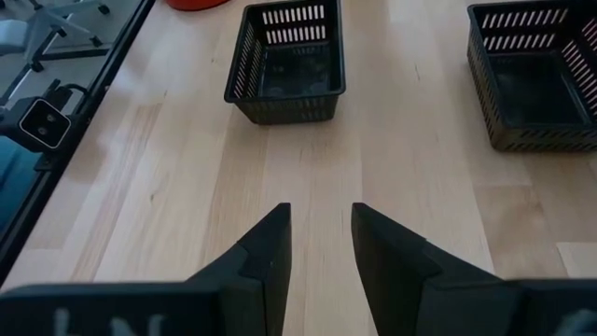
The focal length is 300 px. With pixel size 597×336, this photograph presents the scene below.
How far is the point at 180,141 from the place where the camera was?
327mm

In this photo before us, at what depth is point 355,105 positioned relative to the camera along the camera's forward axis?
1.039ft

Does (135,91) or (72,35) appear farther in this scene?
(72,35)

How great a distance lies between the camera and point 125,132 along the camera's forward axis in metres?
0.347

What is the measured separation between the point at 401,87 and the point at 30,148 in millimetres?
404

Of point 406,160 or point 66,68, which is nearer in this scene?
point 406,160

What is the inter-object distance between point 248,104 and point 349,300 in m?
0.185

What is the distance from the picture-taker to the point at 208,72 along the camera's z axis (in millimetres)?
380

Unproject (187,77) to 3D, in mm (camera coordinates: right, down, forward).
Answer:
(-142, -114, 380)

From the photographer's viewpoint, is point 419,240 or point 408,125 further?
point 408,125

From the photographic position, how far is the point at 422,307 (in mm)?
60

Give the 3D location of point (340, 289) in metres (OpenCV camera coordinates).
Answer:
(0.031, 0.091, 0.226)

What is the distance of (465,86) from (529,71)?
0.066 metres

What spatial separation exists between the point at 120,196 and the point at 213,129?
11.4cm

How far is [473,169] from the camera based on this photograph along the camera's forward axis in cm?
26.0

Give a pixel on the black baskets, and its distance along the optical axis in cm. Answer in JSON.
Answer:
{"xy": [286, 61], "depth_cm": 36.4}

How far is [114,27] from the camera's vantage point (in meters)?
1.910

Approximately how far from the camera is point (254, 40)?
35.3cm
